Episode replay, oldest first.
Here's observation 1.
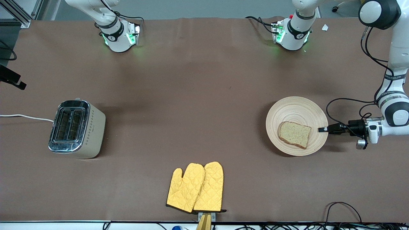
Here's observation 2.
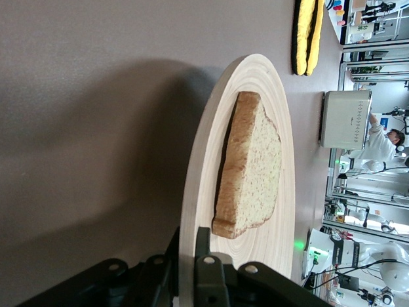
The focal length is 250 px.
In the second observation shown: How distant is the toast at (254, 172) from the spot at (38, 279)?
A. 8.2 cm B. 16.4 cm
B.
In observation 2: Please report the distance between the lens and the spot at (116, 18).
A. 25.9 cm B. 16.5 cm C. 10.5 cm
B.
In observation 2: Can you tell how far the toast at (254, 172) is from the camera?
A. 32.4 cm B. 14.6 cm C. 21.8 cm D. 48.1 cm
C.
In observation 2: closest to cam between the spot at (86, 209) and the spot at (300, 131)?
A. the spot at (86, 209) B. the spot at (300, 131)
A.
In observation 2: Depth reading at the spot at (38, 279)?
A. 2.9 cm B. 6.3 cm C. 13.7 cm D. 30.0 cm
C.
